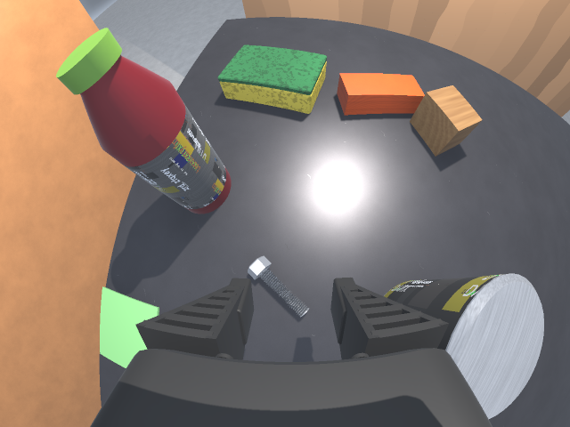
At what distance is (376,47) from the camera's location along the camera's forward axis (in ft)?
0.813

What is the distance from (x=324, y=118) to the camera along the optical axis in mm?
214

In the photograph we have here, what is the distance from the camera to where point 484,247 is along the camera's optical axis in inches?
6.53

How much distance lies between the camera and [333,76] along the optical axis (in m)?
0.232

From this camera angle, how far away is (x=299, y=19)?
279mm

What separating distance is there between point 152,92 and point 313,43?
26.6 cm

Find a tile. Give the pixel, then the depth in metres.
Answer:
(122,326), 0.167 metres

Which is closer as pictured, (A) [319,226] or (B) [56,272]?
(A) [319,226]

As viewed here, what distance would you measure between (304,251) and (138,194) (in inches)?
7.00

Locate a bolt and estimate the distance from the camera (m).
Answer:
(272, 281), 0.164 m

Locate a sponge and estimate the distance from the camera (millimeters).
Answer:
(274, 76), 193 millimeters

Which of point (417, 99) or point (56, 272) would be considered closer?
point (417, 99)

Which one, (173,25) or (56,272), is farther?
(173,25)

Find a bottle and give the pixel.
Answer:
[145,124]

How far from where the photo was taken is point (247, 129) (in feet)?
0.712

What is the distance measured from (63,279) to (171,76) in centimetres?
125.9

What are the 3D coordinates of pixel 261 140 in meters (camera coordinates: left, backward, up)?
(0.023, -0.212, 0.069)

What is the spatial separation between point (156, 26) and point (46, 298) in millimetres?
2364

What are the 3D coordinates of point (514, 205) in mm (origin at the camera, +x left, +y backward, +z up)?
(-267, -173, 10)

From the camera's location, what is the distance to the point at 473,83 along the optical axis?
0.226 metres

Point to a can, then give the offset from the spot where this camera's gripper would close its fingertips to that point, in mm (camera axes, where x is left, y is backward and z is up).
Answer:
(484, 330), offset (-73, 46, -6)

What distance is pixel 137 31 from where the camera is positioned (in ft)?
4.780

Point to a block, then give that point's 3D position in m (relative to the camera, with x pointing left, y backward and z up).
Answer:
(378,93), at (-0.089, -0.185, 0.113)
